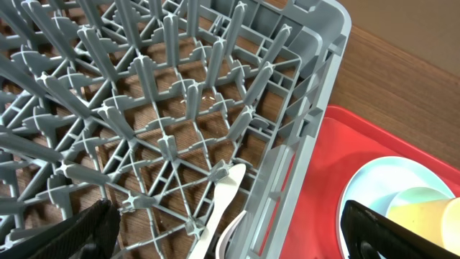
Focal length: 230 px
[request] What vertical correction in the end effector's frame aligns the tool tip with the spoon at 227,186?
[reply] down: 83 mm
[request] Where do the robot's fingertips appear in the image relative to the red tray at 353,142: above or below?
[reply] below
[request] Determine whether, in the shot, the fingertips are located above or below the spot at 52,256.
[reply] above
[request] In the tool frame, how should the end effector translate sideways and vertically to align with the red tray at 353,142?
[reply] right: 173 mm, down: 87 mm
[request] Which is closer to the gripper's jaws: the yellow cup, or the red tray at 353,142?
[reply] the yellow cup
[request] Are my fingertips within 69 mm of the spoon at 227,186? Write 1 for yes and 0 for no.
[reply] 0
